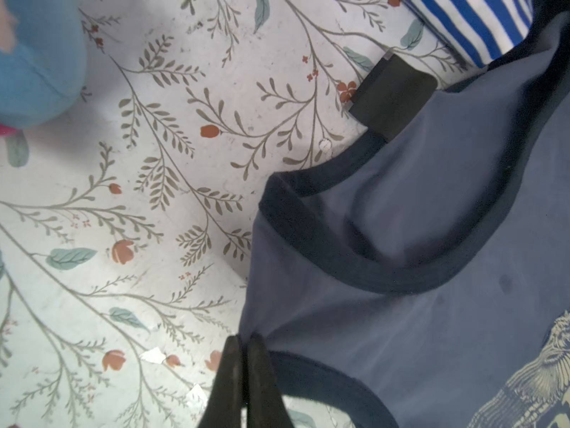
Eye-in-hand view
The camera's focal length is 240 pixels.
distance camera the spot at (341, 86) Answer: about 159 millimetres
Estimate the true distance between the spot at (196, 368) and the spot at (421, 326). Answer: about 146 millimetres
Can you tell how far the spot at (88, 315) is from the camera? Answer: about 114 millimetres
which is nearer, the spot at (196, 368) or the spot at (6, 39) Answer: the spot at (6, 39)
